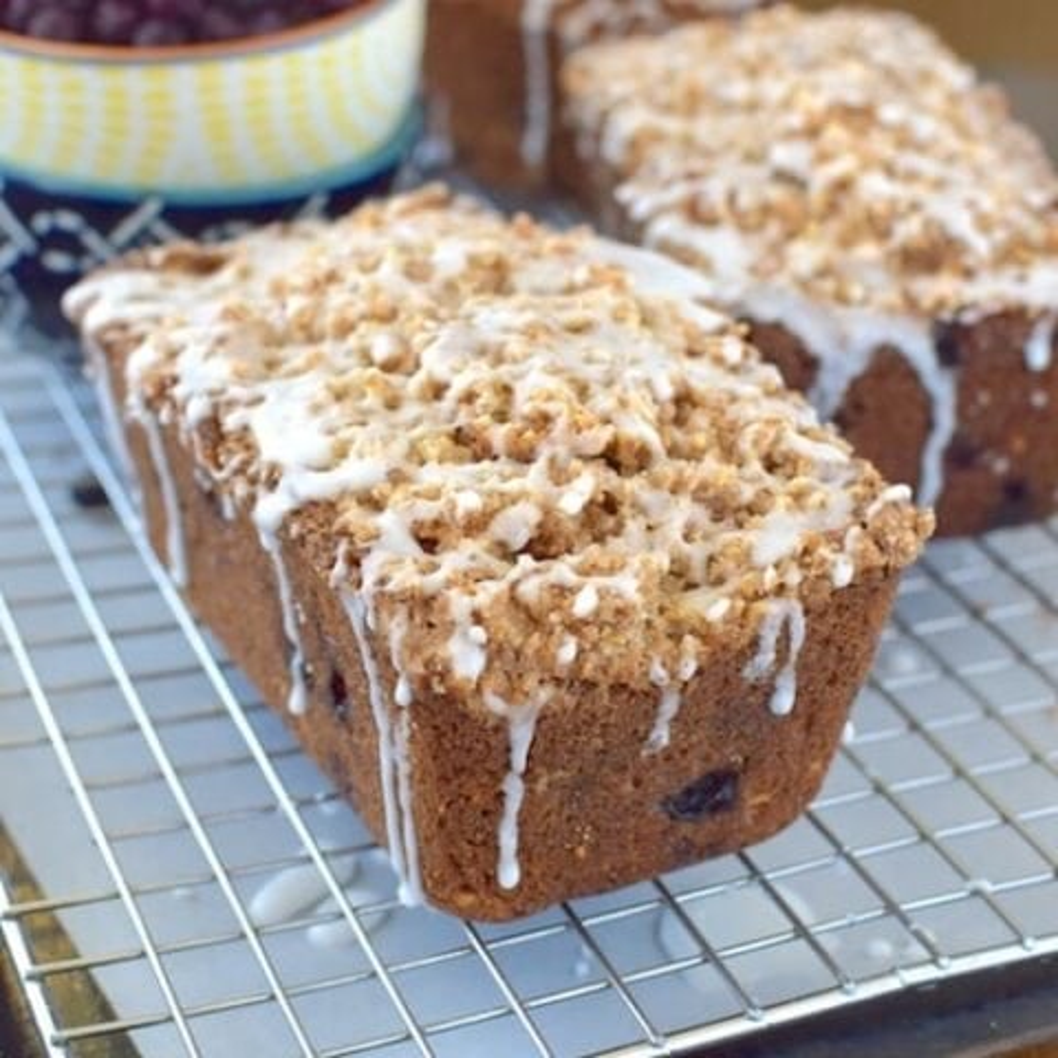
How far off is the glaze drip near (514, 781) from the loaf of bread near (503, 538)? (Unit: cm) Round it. approximately 4 cm
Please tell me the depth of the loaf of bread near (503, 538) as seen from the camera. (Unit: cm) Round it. approximately 48 cm
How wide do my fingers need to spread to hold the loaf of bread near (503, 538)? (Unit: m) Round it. approximately 0.10 m
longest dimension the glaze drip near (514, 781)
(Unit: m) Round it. approximately 0.03 m
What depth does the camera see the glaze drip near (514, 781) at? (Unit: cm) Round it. approximately 48 cm
